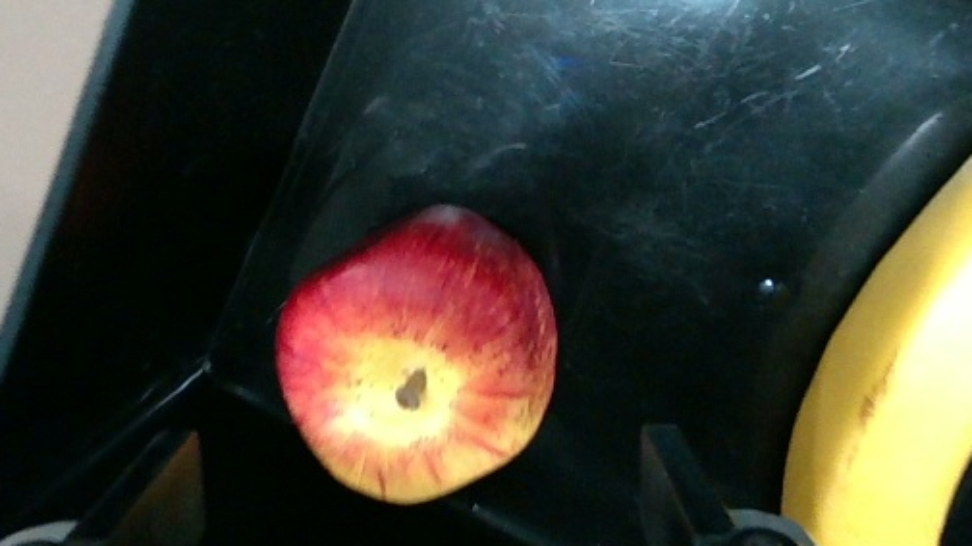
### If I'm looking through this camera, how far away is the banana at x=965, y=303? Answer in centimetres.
18.1

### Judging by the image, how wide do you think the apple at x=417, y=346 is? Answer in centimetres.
6.9

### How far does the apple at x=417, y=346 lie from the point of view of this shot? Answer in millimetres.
169

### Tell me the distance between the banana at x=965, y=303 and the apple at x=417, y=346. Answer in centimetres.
13.3

